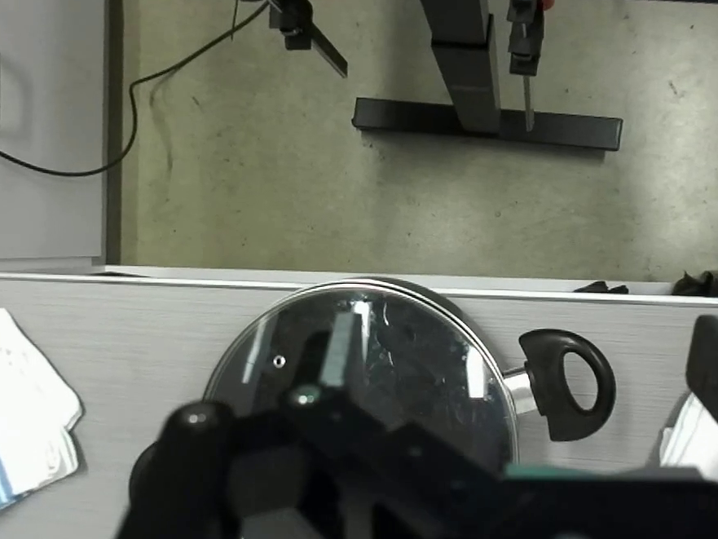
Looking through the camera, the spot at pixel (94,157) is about 63 in away.
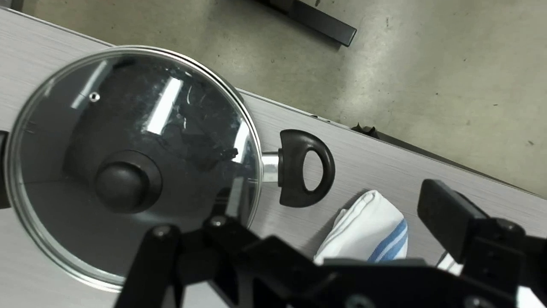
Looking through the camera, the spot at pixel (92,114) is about 13 in away.
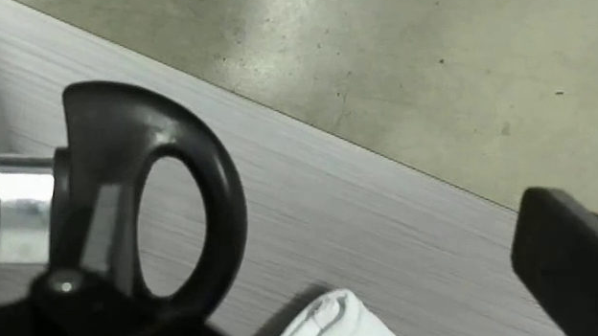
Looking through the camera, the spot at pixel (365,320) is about 14 in away.
